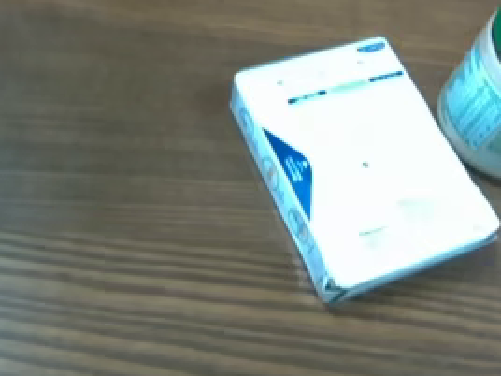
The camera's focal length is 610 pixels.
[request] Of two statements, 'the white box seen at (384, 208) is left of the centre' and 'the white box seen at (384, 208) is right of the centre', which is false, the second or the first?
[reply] the first
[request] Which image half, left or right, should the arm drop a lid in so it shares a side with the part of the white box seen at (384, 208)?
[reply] right
